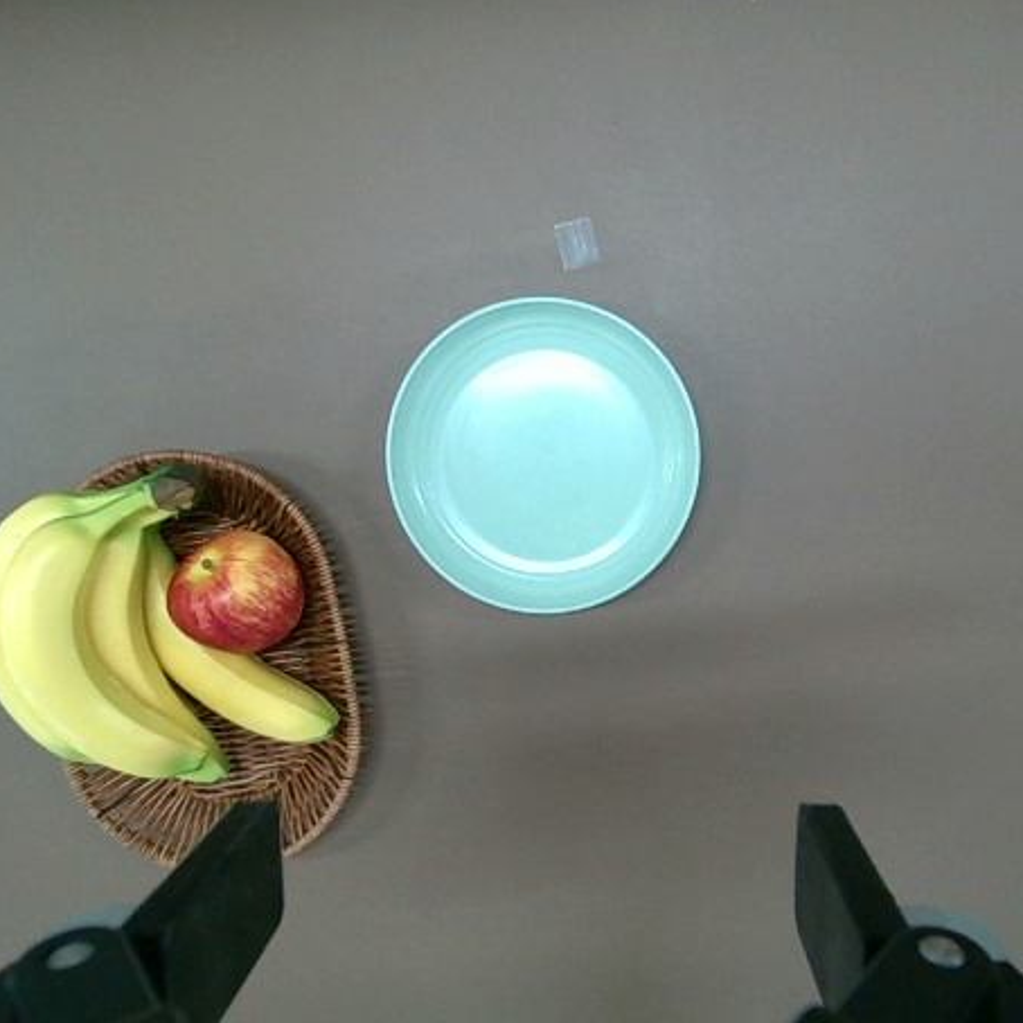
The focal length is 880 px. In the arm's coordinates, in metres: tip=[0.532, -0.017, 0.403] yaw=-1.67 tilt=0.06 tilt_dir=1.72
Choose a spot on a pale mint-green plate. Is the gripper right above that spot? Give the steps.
Pale mint-green plate: pixel (541, 442)
Where the gripper would land: (619, 523)
Error right in the image: about -0.048 m
Error up in the image: about 0.052 m
Image right, in the arm's axes = (cos(yaw), sin(yaw)) = (cos(-1.67), sin(-1.67)) = (-0.099, -0.995)
Image up, in the arm's axes = (-sin(yaw), cos(yaw)) = (0.995, -0.099)
Move = error right * image right + error up * image up = -0.048 * (-0.099, -0.995) + 0.052 * (0.995, -0.099) = (0.056, 0.043) m
New position = tip + move = (0.532, -0.017) + (0.056, 0.043) = (0.588, 0.026) m
Distance to move = sqrt(0.056^2 + 0.043^2) = 0.071 m
Lined up (within 0.02 m)? 0.071 >= 0.02, so no
